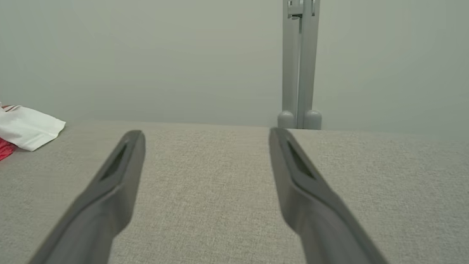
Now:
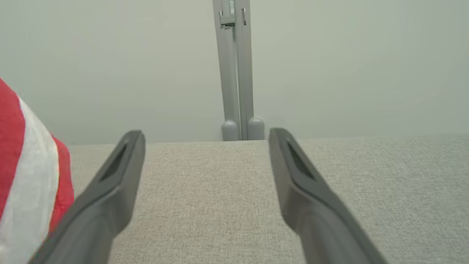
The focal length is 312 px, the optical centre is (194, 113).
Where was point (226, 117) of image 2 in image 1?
[283, 108]
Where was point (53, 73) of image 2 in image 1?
[119, 53]
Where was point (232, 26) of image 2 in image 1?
[300, 17]
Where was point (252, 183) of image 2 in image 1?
[324, 170]
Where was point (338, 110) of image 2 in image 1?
[403, 109]
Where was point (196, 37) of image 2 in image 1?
[262, 25]
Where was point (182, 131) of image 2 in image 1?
[237, 118]
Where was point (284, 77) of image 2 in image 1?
[349, 71]
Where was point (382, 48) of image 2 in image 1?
[459, 47]
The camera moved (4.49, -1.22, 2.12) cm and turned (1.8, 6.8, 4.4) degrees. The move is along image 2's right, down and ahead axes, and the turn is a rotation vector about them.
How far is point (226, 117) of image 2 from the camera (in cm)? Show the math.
In image 1: (283, 108)
Lens distortion: small
Without the rotation = (283, 108) rotated by (-1.8, -6.8, -4.4) degrees = (244, 113)
Parallax in x = 244 − 226 = 18 px
Pixels from centre = 244 − 194 = 50 px
Depth = (focal length × move right − pixels from centre × move ahead) / parallax = (312 × 4.49 − 50 × 2.12) / 18 = (1400.88 − 106) / 18 = 1294.88 / 18 = 71.9 cm
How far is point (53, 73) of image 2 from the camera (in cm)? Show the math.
In image 1: (119, 53)
Lens distortion: small
Without the rotation = (119, 53) rotated by (-1.8, -6.8, -4.4) degrees = (75, 69)
Parallax in x = 75 − 53 = 22 px
Pixels from centre = 75 − 194 = -119 px
Depth = (focal length × move right − pixels from centre × move ahead) / parallax = (312 × 4.49 − (-119) × 2.12) / 22 = (1400.88 − (-252.28)) / 22 = 1653.16 / 22 = 75.1 cm
